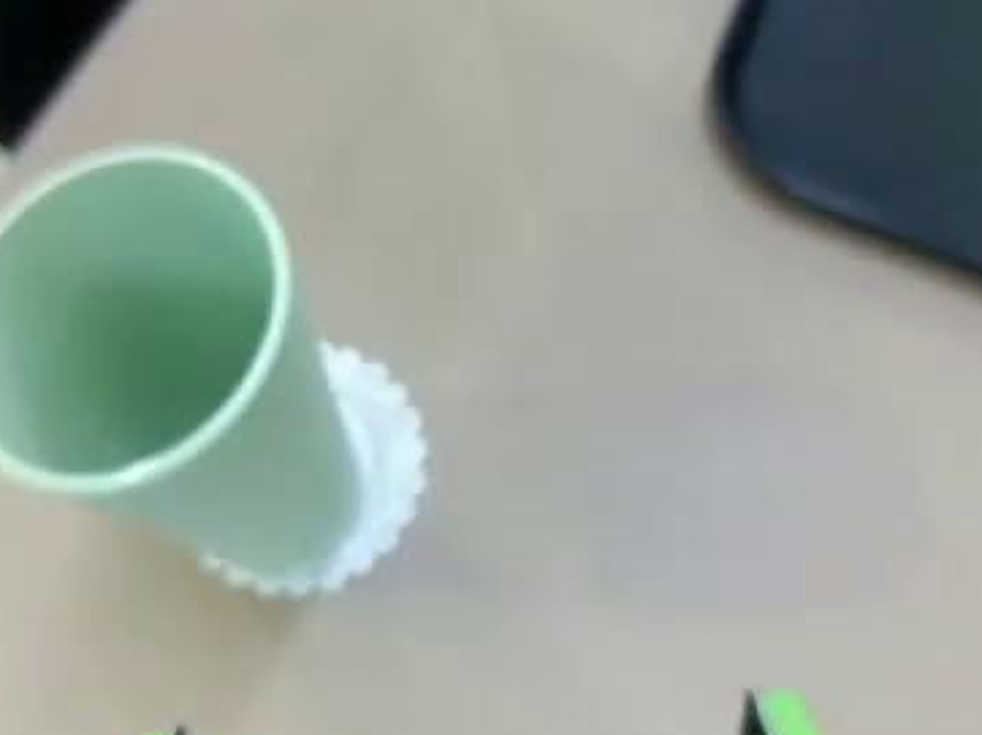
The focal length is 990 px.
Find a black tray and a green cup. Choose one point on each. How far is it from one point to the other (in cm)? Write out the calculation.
Black tray: at (977, 80), depth ≈ 39.4 cm
Green cup: at (128, 351), depth ≈ 29.5 cm
Offset in the image plane ≈ 37.7 cm
Depth offset = 39.4 - 29.5 = 9.9 cm
Straight-line distance = √(offset in the image plane² + depth offset²) = √(37.7² + 9.9²) = 39.0 cm
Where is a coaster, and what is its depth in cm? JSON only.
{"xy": [389, 440], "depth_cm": 37.0}
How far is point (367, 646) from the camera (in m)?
0.346
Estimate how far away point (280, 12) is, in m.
0.455
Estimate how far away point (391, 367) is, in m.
0.382
